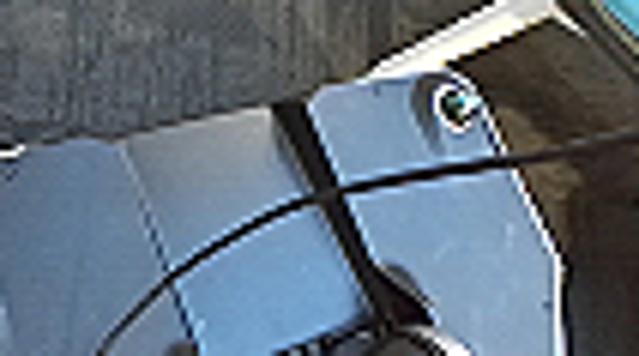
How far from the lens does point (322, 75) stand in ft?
2.938

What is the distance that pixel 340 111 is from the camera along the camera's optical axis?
1.832ft

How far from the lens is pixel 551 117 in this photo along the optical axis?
1157mm

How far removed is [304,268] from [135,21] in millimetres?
462

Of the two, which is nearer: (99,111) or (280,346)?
(280,346)

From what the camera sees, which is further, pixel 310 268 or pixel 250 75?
pixel 250 75

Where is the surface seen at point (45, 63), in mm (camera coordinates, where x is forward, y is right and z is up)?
(673, -355, 150)

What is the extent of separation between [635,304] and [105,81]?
1.109m

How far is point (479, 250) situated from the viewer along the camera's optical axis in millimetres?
587

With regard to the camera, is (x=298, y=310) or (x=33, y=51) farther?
(x=33, y=51)

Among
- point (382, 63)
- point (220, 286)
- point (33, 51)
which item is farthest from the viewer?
point (382, 63)

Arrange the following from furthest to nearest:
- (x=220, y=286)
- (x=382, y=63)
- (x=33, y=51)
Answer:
(x=382, y=63), (x=33, y=51), (x=220, y=286)

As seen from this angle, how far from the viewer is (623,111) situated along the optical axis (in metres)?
1.288

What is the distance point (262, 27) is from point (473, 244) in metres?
0.477

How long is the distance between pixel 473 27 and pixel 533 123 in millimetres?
375

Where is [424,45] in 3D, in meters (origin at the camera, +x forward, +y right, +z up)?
(0.884, 0.159, 0.204)

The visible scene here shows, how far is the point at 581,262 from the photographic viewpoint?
1114 mm

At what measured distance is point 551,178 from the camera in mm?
1117

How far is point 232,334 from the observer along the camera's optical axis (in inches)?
17.81

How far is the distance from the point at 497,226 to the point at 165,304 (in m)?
0.365

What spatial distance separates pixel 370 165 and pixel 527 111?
2.231ft

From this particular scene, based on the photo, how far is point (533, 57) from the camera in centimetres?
117.1

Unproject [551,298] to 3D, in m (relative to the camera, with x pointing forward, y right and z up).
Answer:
(0.610, 0.247, -0.131)
